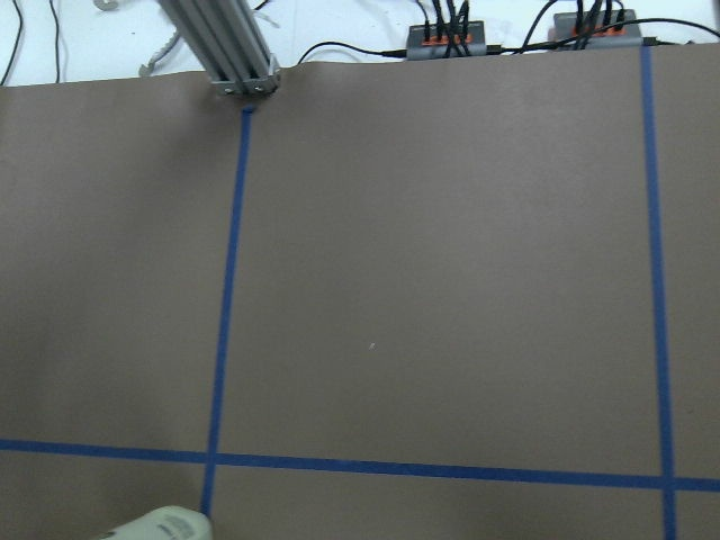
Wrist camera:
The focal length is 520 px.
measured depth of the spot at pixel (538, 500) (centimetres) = 43.3
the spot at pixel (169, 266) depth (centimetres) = 52.5
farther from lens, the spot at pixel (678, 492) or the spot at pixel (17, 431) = spot at pixel (17, 431)
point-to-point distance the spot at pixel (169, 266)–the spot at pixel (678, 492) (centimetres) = 50.0
